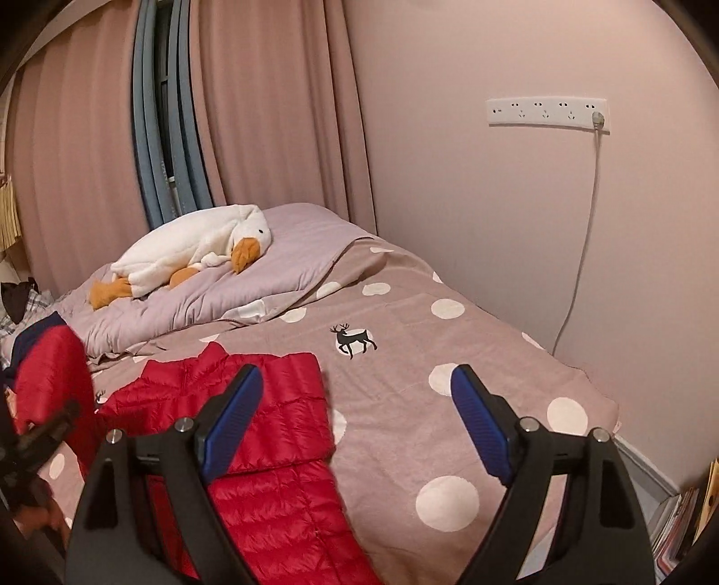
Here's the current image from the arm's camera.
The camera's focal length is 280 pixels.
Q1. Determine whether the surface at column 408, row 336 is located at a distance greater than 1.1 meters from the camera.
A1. No

